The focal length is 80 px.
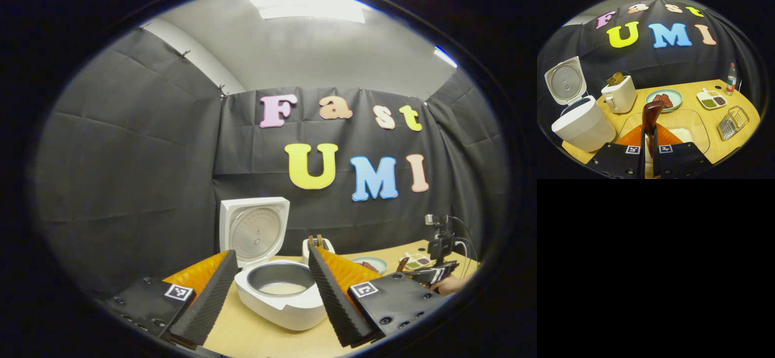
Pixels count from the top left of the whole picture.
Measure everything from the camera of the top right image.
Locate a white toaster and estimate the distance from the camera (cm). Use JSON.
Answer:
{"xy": [619, 95], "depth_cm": 34.8}

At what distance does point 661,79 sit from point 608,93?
1.564 feet

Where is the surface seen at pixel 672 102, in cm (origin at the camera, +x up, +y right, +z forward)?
(-7.9, 9.4, 42.7)

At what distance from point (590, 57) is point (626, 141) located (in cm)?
93.4

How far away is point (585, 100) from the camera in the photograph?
0.27m

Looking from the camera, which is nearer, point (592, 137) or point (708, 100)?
point (592, 137)

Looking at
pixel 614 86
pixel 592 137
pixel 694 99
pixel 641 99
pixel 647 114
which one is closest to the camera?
pixel 647 114

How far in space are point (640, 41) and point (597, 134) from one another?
0.74 meters

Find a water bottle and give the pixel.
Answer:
(731, 79)

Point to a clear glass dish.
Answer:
[698,124]

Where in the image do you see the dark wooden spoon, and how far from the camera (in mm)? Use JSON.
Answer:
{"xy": [651, 117], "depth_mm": 96}

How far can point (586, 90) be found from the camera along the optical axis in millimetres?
684

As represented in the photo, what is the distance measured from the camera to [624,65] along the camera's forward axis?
0.65m

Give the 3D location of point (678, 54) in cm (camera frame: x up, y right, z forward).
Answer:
(33.0, 19.4, 59.3)

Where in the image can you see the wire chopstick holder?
(732, 122)

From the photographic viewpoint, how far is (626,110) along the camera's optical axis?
39.5 cm

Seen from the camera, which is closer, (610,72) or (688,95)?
(688,95)

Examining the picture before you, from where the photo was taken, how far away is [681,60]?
0.61 metres

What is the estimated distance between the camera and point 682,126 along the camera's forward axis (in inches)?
10.42

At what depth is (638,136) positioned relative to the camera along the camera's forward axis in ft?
0.30

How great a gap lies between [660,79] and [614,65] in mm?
446

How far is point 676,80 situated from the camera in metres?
0.69

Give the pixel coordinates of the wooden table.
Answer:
(742, 109)
